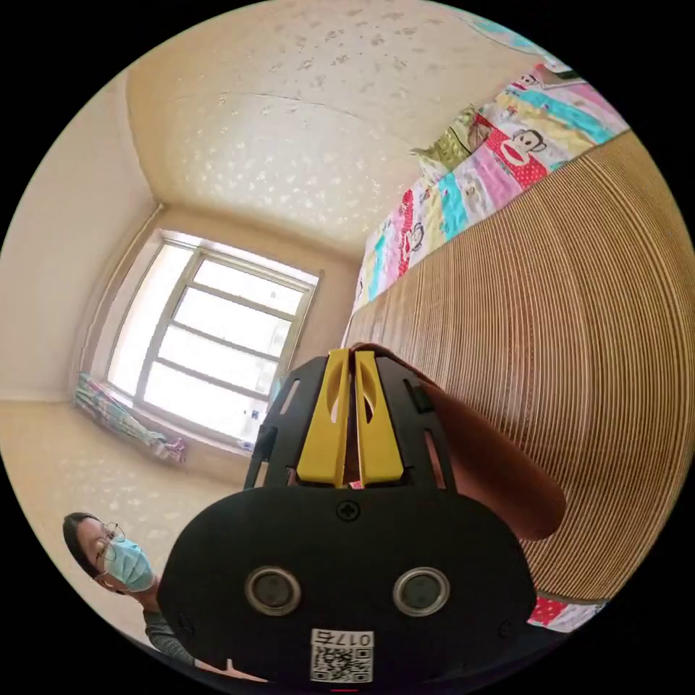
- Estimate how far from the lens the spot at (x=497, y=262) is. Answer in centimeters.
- 44 cm
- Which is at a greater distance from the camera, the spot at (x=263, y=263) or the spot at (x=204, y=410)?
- The spot at (x=263, y=263)
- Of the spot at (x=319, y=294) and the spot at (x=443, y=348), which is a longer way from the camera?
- The spot at (x=319, y=294)
